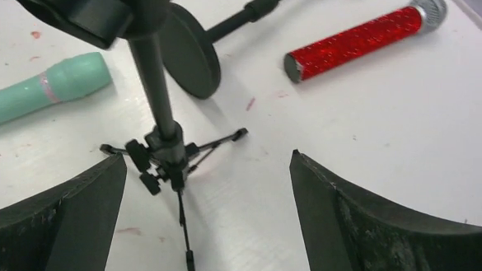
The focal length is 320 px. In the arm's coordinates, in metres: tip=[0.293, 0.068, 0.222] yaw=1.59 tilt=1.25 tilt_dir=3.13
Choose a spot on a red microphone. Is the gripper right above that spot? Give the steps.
Red microphone: pixel (424, 15)
Where the gripper would land: (198, 211)
Offset right in the picture ≈ 0.284 m
Offset up in the picture ≈ 0.234 m
Picture right, in the arm's axes = (cos(yaw), sin(yaw)) = (cos(1.59), sin(1.59)) = (-0.019, 1.000)
Picture up, in the arm's axes = (-sin(yaw), cos(yaw)) = (-1.000, -0.019)
Move = offset right × picture right + offset up × picture up = 0.284 × (-0.019, 1.000) + 0.234 × (-1.000, -0.019) = (-0.239, 0.280) m
New position = tip + move = (0.293, 0.068) + (-0.239, 0.280) = (0.054, 0.348) m
Length of the move = √((-0.239)² + 0.280²) = 0.368 m
Lined up (within 0.02 m)? 0.368 ≥ 0.02, so no
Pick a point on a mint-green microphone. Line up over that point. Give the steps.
Mint-green microphone: pixel (80, 76)
Where the gripper would land: (198, 211)
Offset right in the picture ≈ -0.128 m
Offset up in the picture ≈ 0.137 m
Picture right, in the arm's axes = (cos(yaw), sin(yaw)) = (cos(1.59), sin(1.59)) = (-0.019, 1.000)
Picture up, in the arm's axes = (-sin(yaw), cos(yaw)) = (-1.000, -0.019)
Move = offset right × picture right + offset up × picture up = -0.128 × (-0.019, 1.000) + 0.137 × (-1.000, -0.019) = (-0.135, -0.131) m
New position = tip + move = (0.293, 0.068) + (-0.135, -0.131) = (0.158, -0.063) m
Length of the move = √((-0.135)² + (-0.131)²) = 0.188 m
Already lined up (within 0.02 m)? 0.188 ≥ 0.02, so no
